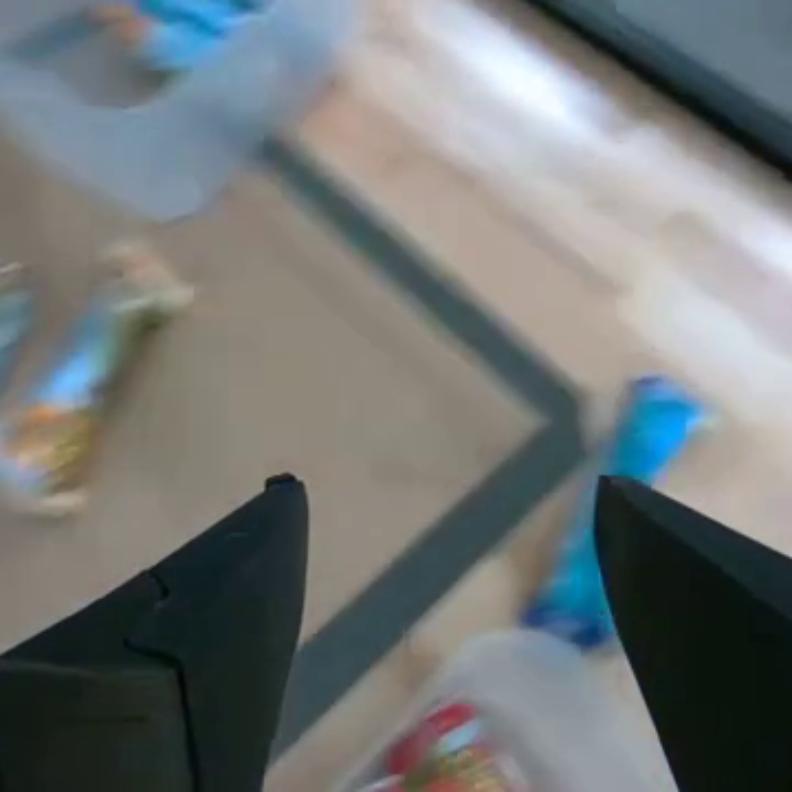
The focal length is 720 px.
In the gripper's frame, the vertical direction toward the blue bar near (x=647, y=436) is down.
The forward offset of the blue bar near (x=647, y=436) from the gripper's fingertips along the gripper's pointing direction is 190 millimetres.
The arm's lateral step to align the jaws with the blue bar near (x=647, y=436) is 97 millimetres right.
